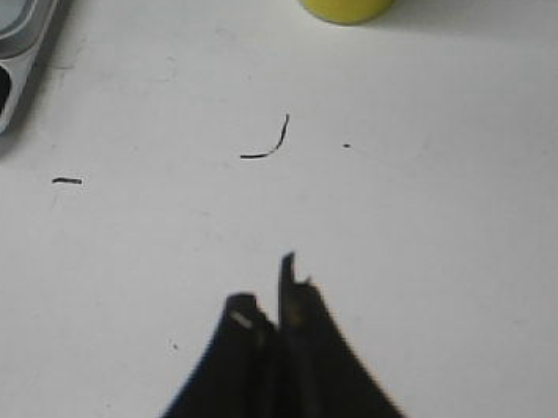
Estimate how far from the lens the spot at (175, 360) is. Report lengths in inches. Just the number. 14.6
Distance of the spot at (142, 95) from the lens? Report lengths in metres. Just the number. 0.433
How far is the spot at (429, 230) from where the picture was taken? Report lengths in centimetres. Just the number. 39.6
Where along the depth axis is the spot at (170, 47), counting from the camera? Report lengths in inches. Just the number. 17.6
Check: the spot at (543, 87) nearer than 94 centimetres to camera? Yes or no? Yes
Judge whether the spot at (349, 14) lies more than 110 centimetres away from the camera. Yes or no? No
